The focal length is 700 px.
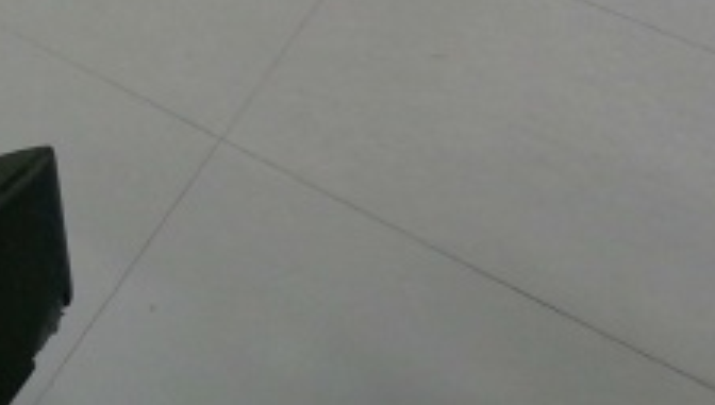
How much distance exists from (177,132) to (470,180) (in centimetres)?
8.3

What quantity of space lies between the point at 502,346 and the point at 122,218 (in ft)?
0.340

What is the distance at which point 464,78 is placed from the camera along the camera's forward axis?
20.1 cm

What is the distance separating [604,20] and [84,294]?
168mm

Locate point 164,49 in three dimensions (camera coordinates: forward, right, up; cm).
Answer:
(20.6, -5.9, 4.7)

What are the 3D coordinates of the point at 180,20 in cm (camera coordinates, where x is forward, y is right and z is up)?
(21.0, -5.5, 5.7)

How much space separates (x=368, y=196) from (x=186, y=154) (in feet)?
0.172

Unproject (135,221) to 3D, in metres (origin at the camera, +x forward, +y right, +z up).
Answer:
(0.186, -0.060, -0.005)

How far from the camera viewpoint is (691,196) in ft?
0.614

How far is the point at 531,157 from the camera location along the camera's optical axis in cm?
19.2

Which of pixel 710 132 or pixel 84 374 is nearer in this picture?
pixel 84 374

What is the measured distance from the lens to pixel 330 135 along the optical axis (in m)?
0.195

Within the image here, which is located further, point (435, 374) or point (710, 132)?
point (710, 132)

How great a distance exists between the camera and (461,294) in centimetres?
17.8

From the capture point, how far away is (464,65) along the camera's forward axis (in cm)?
20.3

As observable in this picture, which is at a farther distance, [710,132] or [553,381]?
[710,132]

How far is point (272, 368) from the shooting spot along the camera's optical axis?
172 millimetres

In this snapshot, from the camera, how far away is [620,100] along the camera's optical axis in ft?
0.649

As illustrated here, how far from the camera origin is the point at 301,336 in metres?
0.175

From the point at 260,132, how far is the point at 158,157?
29 millimetres

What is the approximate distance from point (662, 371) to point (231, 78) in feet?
0.451
